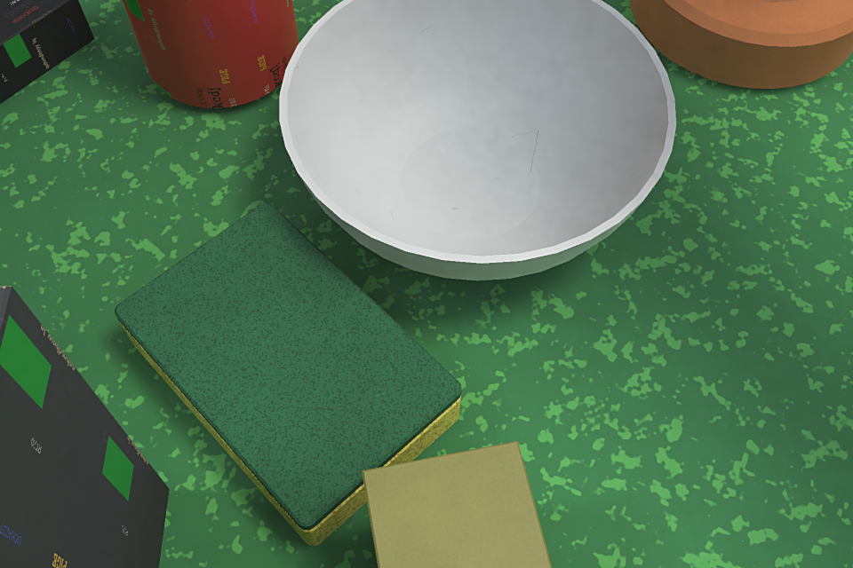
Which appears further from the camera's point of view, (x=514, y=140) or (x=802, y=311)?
(x=514, y=140)

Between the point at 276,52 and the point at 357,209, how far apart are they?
0.301 feet

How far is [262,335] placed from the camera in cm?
32.6

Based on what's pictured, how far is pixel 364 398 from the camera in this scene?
1.029ft

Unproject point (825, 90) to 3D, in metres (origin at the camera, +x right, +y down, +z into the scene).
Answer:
(0.192, -0.093, 0.427)

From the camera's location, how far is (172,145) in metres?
0.41

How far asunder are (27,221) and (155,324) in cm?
10.2

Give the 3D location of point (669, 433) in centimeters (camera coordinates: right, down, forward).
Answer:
(9.2, 5.7, 33.6)

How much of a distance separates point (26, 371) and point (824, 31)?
360 mm

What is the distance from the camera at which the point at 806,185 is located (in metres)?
0.40

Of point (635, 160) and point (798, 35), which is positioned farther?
point (798, 35)

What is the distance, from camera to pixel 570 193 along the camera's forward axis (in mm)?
384

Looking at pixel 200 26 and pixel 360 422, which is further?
pixel 200 26

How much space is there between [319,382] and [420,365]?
3.7cm

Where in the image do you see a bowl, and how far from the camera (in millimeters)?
(477,129), 408 millimeters

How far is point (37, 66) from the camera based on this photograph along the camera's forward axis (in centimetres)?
42.3

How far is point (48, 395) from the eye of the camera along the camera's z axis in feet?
0.71

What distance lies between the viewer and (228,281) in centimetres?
33.8
